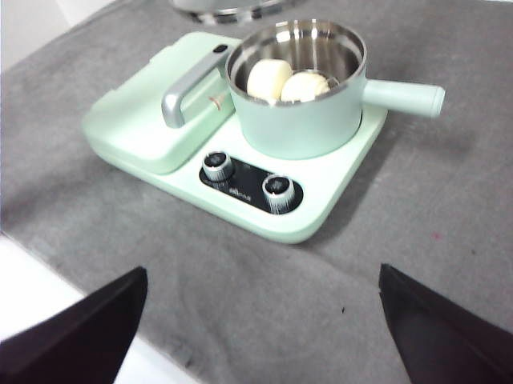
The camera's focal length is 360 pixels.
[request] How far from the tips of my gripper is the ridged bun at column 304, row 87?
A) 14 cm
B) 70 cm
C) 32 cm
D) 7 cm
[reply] C
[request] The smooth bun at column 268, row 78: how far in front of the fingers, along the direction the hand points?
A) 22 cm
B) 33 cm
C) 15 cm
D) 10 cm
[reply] B
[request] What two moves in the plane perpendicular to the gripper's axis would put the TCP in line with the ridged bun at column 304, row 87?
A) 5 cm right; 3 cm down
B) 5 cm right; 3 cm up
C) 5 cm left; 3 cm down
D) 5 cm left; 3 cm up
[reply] B
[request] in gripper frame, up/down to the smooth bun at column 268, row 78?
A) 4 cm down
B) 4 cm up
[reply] B
